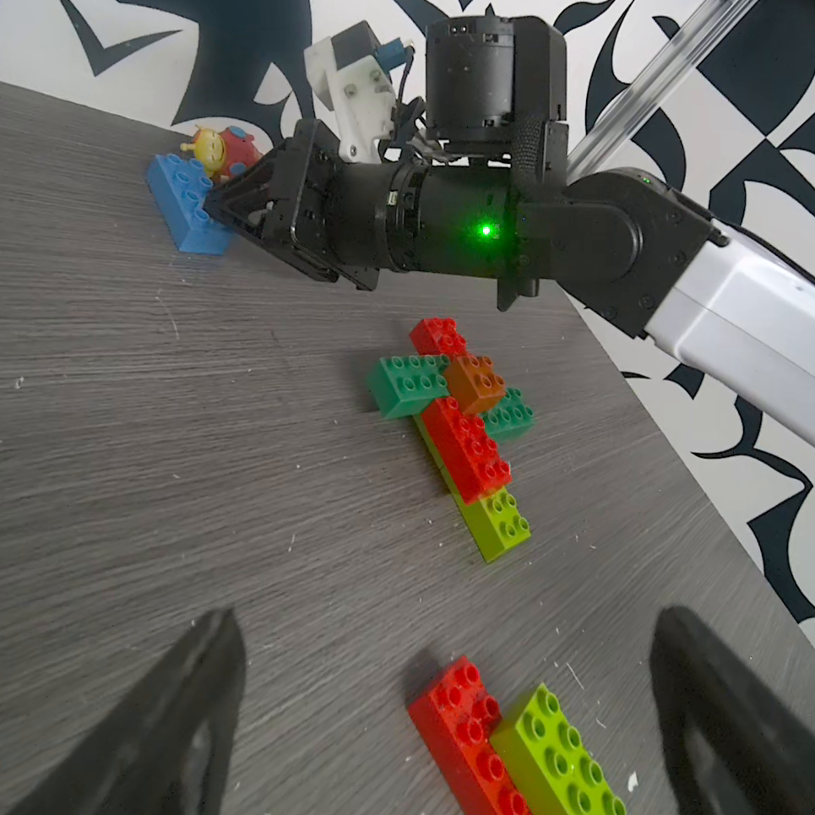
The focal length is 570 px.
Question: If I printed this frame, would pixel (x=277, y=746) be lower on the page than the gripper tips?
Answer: Yes.

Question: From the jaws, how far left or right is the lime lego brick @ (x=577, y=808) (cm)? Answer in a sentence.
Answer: The arm's lateral step to align the jaws with the lime lego brick @ (x=577, y=808) is 6.3 cm right.

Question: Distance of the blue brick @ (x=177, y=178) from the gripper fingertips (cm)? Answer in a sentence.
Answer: The blue brick @ (x=177, y=178) sits 36.1 cm from the gripper's fingertips.

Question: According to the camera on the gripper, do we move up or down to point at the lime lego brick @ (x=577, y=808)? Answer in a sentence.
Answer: Seen from the hand camera, aiming at the lime lego brick @ (x=577, y=808) calls for a shift down.

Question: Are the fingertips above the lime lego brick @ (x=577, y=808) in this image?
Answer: Yes.

